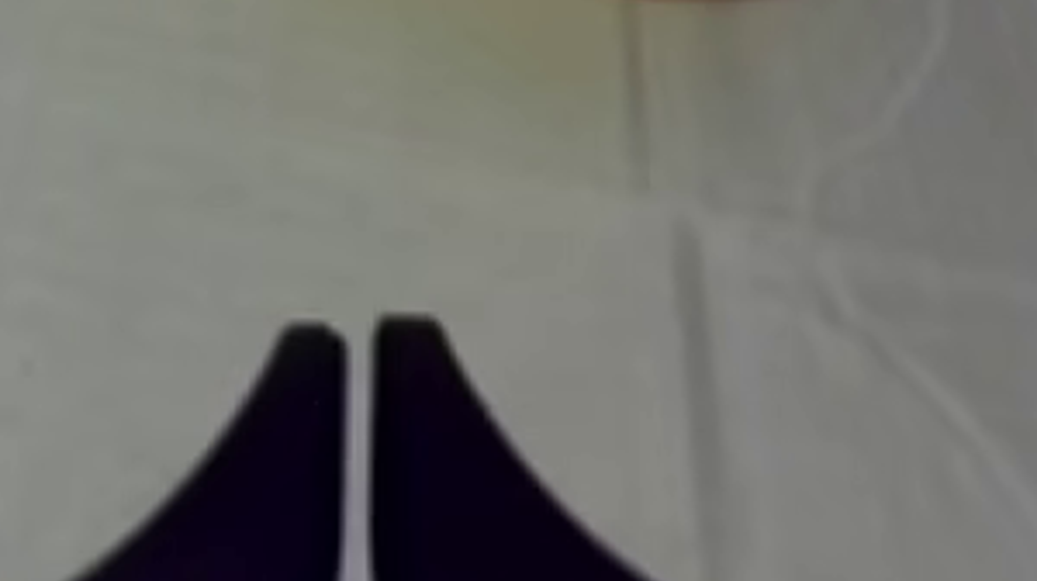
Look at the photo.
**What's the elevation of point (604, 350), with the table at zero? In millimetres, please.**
0 mm

